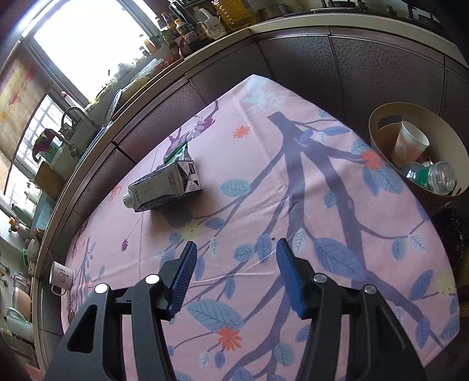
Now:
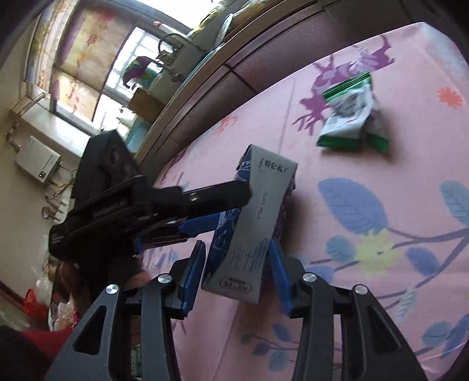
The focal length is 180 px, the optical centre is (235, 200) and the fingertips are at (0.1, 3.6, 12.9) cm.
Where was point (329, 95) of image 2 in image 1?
[167, 161]
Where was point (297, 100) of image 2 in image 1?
[155, 167]
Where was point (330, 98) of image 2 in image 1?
[167, 163]
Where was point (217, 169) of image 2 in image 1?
[113, 229]
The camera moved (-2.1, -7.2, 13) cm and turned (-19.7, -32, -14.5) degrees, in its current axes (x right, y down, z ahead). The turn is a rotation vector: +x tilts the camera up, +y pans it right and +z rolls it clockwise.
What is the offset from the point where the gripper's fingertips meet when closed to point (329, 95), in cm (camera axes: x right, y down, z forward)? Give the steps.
Same point in image 1: (167, 161)
Lens distortion: too large to triangulate
Estimated depth ≈ 15.2 cm
Right of the camera ≈ 10.2 cm
Down from the camera ≈ -11.4 cm
From the fingertips = (right, down, depth) − fingertips = (10.2, -11.4, 15.2) − (0.1, 3.6, 12.9) = (10.1, -15.0, 2.3) cm
Between the fingers? no
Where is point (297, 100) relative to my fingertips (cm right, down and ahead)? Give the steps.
Same point in image 1: (155, 167)
Lens distortion: too large to triangulate
Estimated depth ≈ 22.7 cm
Right of the camera ≈ 9.1 cm
Down from the camera ≈ -14.7 cm
From the fingertips = (right, down, depth) − fingertips = (9.1, -14.7, 22.7) − (0.1, 3.6, 12.9) = (9.0, -18.3, 9.8) cm
Between the fingers? no
